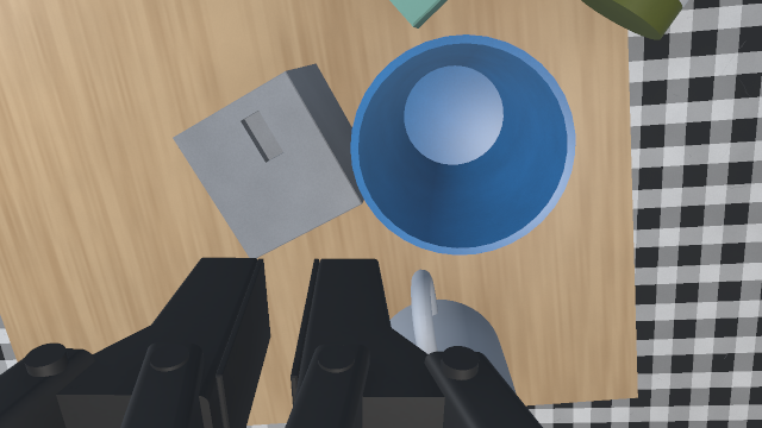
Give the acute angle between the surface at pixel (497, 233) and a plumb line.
8 degrees.
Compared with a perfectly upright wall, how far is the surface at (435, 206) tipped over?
7 degrees.
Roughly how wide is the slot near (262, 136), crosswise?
1.0 cm.
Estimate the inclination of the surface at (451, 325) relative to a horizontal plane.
87 degrees.
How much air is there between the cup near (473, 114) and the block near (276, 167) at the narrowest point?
1.4 cm.
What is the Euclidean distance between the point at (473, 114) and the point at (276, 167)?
11.4 cm.
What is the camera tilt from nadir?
18 degrees.
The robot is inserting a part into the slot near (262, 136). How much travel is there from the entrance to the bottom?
0.6 cm.
